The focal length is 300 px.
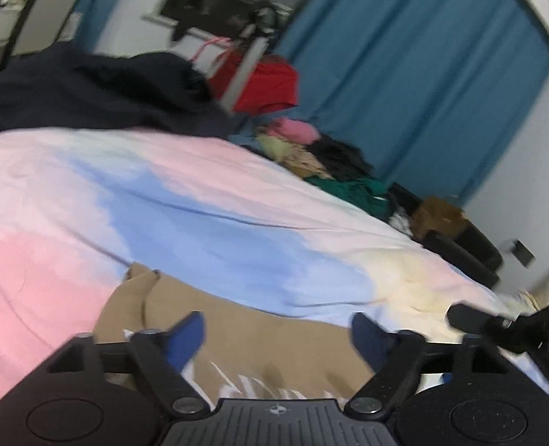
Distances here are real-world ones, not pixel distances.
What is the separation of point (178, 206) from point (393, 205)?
129.1cm

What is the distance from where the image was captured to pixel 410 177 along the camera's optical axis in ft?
5.959

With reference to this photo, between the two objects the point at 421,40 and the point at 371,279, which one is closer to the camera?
the point at 371,279

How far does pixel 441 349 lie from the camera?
0.082m

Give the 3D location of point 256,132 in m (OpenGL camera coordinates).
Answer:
(-0.086, 0.442, -1.446)

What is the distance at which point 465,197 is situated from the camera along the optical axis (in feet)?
6.329

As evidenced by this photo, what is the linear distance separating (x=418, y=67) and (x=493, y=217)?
1106 mm

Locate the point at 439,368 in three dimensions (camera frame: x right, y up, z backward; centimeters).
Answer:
(5.4, -4.7, -8.1)

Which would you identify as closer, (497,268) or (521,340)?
(521,340)

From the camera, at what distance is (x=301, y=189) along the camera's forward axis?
1.988 feet

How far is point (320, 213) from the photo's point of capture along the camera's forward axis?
1.789 ft

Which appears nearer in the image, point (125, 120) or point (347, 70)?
point (125, 120)

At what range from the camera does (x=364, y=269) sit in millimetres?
453

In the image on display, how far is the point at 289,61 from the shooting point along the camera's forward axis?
1.391 metres

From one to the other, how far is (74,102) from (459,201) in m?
2.309

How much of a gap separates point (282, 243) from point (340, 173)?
1.081 m

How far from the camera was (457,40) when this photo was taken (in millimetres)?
1348
